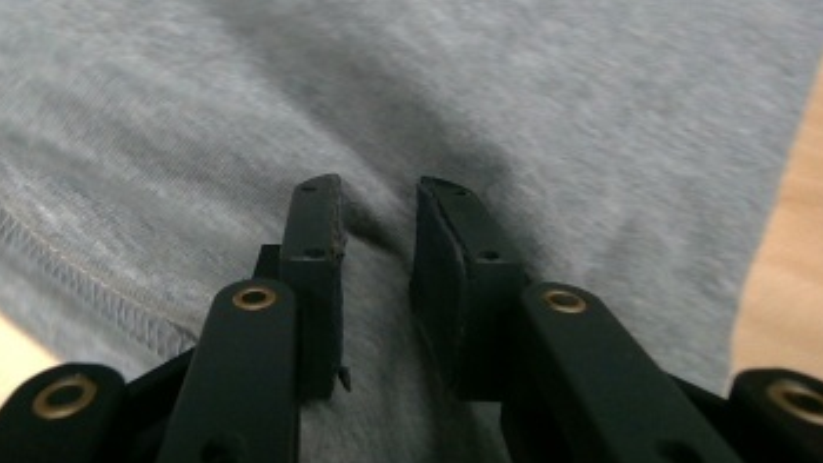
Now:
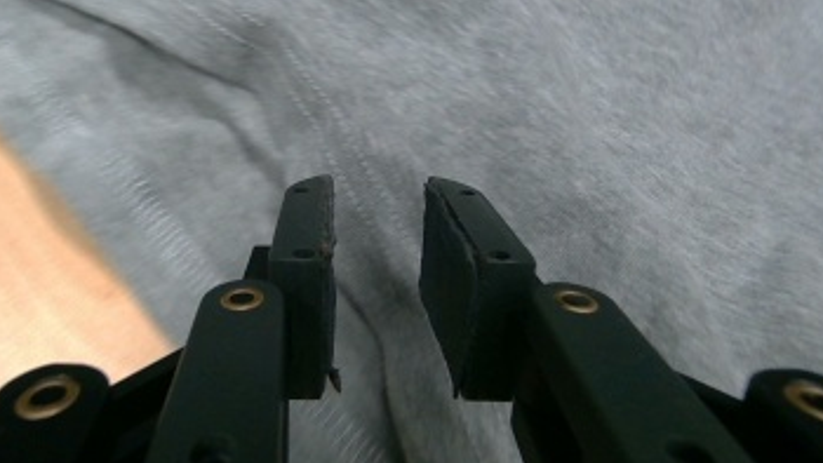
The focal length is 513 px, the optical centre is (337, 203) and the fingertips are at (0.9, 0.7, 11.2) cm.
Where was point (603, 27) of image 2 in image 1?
out of view
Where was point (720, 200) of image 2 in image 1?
[570, 174]
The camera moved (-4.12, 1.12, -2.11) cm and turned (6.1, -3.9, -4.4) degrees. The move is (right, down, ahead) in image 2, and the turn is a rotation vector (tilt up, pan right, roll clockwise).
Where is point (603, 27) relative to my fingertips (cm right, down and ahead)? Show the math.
Match in image 1: out of view, so can't triangulate
Depth ≈ 16.4 cm
Right of the camera = (x − centre x) × depth / focal length = (603 − 337) × 16.4 / 513 = 8.5 cm
Down from the camera = (y − centre y) × depth / focal length = (27 − 203) × 16.4 / 513 = -5.6 cm
From the fingertips = (right, down, depth) − fingertips = (8.5, -5.6, 16.4) − (0.9, 0.7, 11.2) = (7.6, -6.3, 5.2) cm
Would closing now pinch that exact spot? no
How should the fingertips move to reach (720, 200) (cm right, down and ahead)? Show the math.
Match in image 1: (570, 174)
Lens distortion: small
Corrected for the turn = (570, 174) rotated by (-6.1, 3.9, 4.4) degrees = (613, 249)
Shift in x = 613 − 720 = -107 px
Pixels from centre = 613 − 337 = 276 px
Depth = (focal length × move right − pixels from centre × move ahead) / shift = (513 × (-4.12) − 276 × (-2.11)) / (-107) = (-2113.56 − (-582.36)) / (-107) = -1531.2 / (-107) = 14.3 cm
Right of the camera = (x − centre x) × depth / focal length = (720 − 337) × 14.3 / 513 = 10.7 cm
Down from the camera = (y − centre y) × depth / focal length = (200 − 203) × 14.3 / 513 = -0.1 cm
From the fingertips = (right, down, depth) − fingertips = (10.7, -0.1, 14.3) − (0.9, 0.7, 11.2) = (9.8, -0.8, 3.1) cm
Would closing now pinch that exact spot? no
